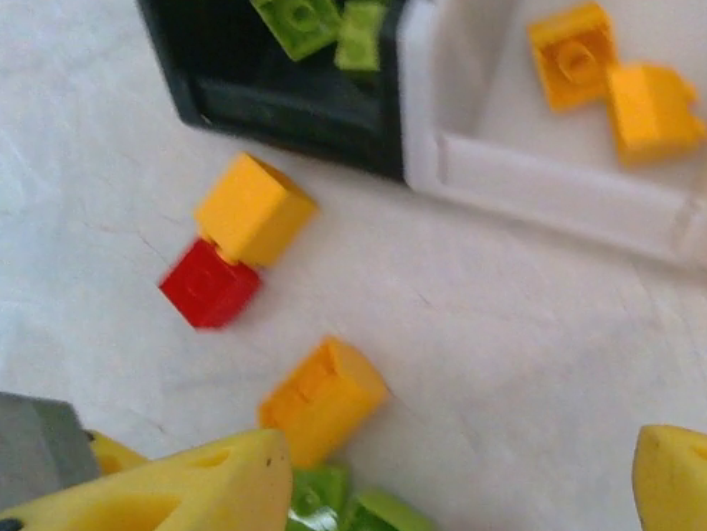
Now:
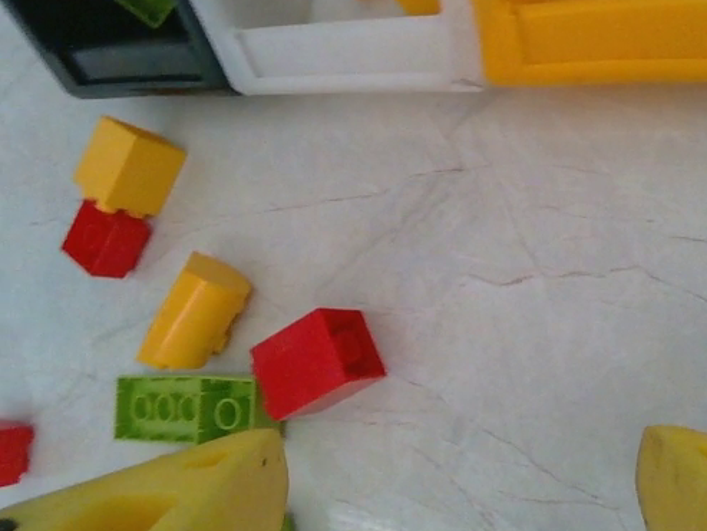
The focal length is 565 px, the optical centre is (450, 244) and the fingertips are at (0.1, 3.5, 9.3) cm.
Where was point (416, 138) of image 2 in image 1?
[609, 278]
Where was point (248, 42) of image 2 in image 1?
[449, 148]
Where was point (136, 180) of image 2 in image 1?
[269, 235]
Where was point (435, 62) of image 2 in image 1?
[669, 238]
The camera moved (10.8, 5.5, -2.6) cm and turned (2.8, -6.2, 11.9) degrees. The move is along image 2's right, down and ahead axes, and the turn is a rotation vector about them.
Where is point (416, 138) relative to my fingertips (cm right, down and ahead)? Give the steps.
Match in image 1: (609, 278)
Lens distortion: small
With the camera's turn undone = (609, 278) rotated by (-2.8, 6.2, -11.9) degrees = (684, 266)
Disparity in x = 684 - 416 = 268 px
Pixels from centre = 684 - 450 = 234 px
Depth = (focal length * move right - pixels from centre * move ahead) / disparity = (565 * 10.8 - 234 * (-2.6)) / 268 = (6102 - (-608.4)) / 268 = 6710.4 / 268 = 25.0 cm
Right of the camera = (x - centre x) * depth / focal length = (416 - 450) * 25.0 / 565 = -1.5 cm
Down from the camera = (y - centre y) * depth / focal length = (138 - 244) * 25.0 / 565 = -4.7 cm
From the fingertips = (right, down, depth) - fingertips = (-1.5, -4.7, 25.0) - (0.1, 3.5, 9.3) = (-1.6, -8.2, 15.7) cm
Would the fingertips close on that exact spot? no
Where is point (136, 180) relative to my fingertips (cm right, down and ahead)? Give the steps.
Match in image 1: (269, 235)
Lens distortion: small
With the camera's turn undone = (269, 235) rotated by (-2.8, 6.2, -11.9) degrees = (338, 293)
Disparity in x = 338 - 136 = 202 px
Pixels from centre = 338 - 450 = -112 px
Depth = (focal length * move right - pixels from centre * move ahead) / disparity = (565 * 10.8 - (-112) * (-2.6)) / 202 = (6102 - 291.2) / 202 = 5810.8 / 202 = 28.8 cm
Right of the camera = (x - centre x) * depth / focal length = (136 - 450) * 28.8 / 565 = -16.0 cm
Down from the camera = (y - centre y) * depth / focal length = (180 - 244) * 28.8 / 565 = -3.3 cm
From the fingertips = (right, down, depth) - fingertips = (-16.0, -3.3, 28.8) - (0.1, 3.5, 9.3) = (-16.1, -6.8, 19.5) cm
Would the fingertips close on that exact spot? no
